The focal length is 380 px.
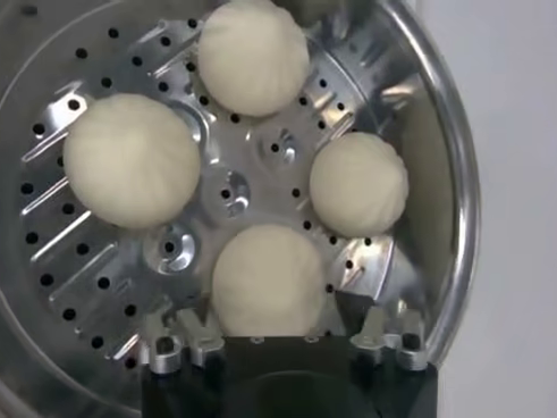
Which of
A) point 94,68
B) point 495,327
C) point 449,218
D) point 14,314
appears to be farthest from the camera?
point 495,327

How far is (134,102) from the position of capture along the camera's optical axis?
0.644 feet

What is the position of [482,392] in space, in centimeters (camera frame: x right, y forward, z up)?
(20.3, 37.6, -18.2)

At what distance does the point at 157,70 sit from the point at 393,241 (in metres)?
0.209

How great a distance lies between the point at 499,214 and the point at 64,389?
1.396 ft

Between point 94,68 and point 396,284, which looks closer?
point 94,68

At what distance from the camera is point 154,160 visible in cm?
18.9

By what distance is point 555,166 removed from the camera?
389 mm

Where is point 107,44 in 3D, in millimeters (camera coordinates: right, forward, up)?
(-110, 234, 105)

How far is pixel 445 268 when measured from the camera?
24.7 cm

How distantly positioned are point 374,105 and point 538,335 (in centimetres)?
28.8

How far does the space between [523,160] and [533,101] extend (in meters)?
0.064

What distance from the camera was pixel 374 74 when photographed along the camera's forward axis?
0.280 metres

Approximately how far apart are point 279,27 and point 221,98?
55 mm

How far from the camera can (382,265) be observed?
28.7 centimetres

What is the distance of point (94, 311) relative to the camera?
21.1cm

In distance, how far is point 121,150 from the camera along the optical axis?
0.598ft

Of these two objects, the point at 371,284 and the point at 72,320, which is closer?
the point at 72,320

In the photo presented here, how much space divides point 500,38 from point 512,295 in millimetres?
289

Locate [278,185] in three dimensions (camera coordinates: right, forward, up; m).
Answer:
(0.000, 0.270, 0.017)

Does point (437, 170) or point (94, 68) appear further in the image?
point (437, 170)

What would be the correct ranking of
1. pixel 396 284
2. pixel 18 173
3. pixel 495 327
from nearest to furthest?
pixel 18 173
pixel 396 284
pixel 495 327

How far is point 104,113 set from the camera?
189 millimetres
